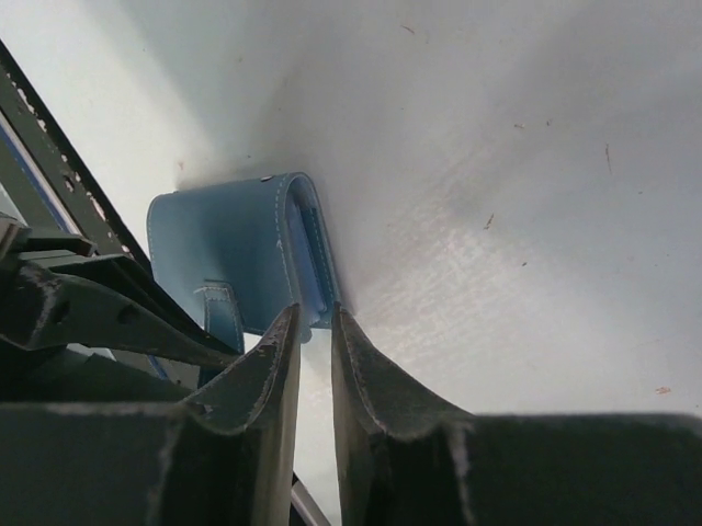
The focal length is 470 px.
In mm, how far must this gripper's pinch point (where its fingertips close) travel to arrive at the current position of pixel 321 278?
64

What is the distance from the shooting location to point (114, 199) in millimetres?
307

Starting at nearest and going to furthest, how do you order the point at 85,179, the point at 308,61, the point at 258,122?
the point at 308,61 → the point at 258,122 → the point at 85,179

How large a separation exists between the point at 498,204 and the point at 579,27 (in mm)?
56

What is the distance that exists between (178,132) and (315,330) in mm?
127

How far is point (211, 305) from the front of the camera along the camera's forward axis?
229 mm

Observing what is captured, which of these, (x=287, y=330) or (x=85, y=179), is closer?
(x=287, y=330)

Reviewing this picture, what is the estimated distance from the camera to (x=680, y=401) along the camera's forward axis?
154mm

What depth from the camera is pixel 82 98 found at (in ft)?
0.935

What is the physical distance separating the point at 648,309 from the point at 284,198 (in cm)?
13.3

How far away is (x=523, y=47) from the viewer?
5.57 inches

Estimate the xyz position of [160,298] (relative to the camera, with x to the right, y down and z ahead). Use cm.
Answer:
(-9.0, 1.7, 21.7)

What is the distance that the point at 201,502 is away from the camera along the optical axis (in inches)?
1.55

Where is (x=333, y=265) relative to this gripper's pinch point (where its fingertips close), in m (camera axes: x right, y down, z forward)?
(0.003, -0.016, 0.067)

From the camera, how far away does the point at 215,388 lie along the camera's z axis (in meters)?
0.083

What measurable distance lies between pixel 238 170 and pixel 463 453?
0.215 m

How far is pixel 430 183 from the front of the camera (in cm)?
17.4

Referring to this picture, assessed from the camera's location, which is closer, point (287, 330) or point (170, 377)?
point (287, 330)

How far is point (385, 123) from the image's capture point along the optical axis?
0.176 metres

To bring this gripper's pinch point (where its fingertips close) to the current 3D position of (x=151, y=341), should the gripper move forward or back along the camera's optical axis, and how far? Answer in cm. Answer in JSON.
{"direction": "forward", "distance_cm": 2.8}

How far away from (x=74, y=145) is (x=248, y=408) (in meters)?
0.314

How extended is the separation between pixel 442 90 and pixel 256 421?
131mm

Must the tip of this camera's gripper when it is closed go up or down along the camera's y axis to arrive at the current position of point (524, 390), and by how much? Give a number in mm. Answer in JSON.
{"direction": "down", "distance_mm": 32}

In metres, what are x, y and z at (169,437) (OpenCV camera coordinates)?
(-0.012, 0.012, 0.032)

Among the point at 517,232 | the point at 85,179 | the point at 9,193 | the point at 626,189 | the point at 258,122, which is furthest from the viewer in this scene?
the point at 9,193

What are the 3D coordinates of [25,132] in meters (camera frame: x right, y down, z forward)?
(-0.250, -0.101, 0.344)
